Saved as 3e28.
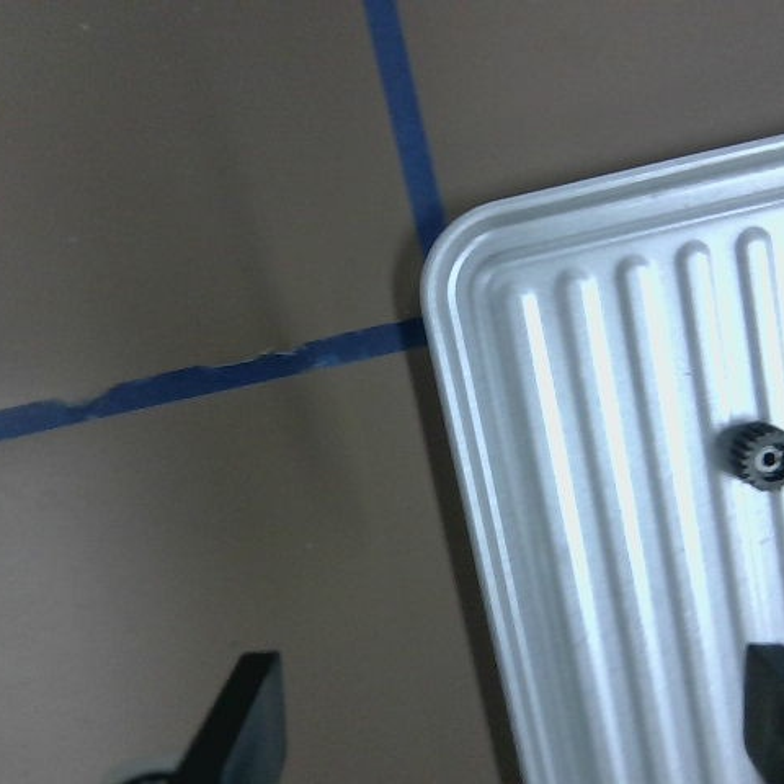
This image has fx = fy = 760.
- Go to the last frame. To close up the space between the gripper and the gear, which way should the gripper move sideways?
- Right
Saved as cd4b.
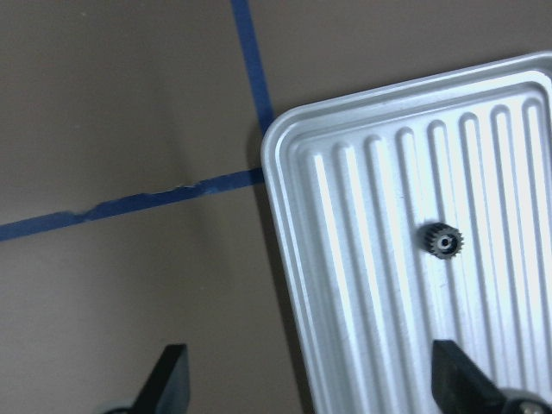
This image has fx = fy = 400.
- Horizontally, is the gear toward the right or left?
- Right
